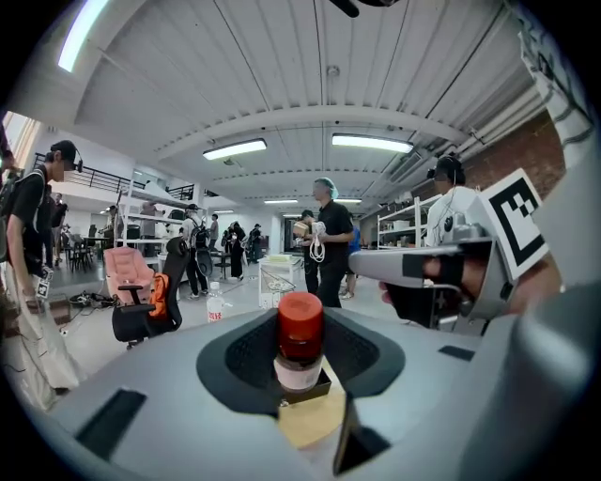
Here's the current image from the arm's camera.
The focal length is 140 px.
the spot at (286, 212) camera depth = 5211 mm
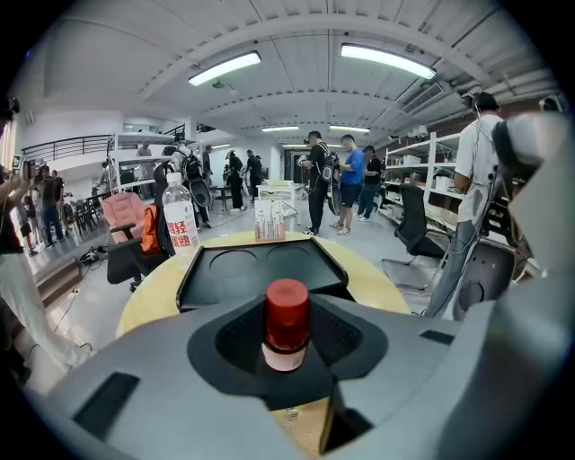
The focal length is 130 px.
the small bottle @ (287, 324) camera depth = 93 mm
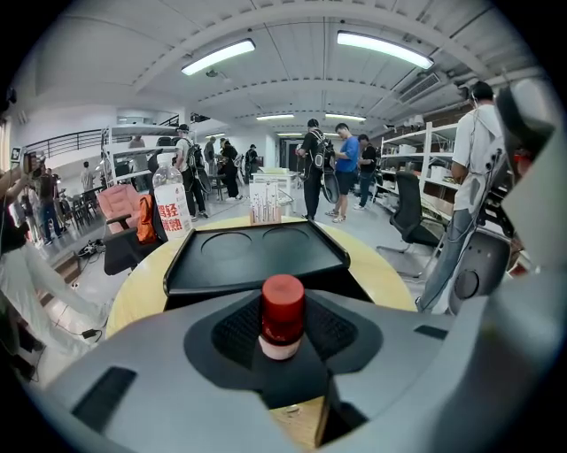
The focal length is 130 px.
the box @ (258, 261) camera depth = 181 mm
